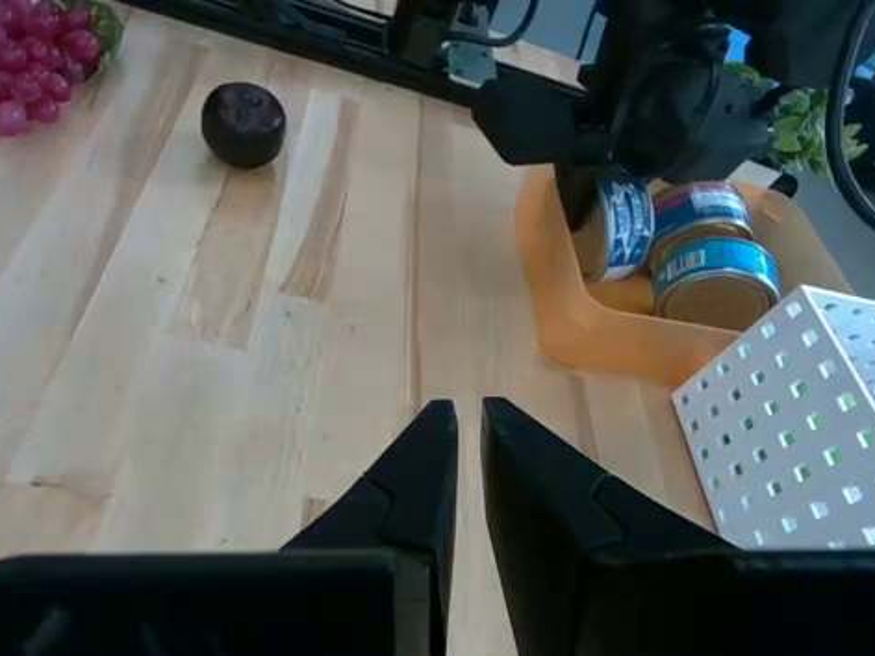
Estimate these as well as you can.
What gripper opening do I need for the dark round fruit? Roughly is fine. 5 centimeters
Which of these two is further from the camera: the dark round fruit, the white basket at <848, 416>? the dark round fruit
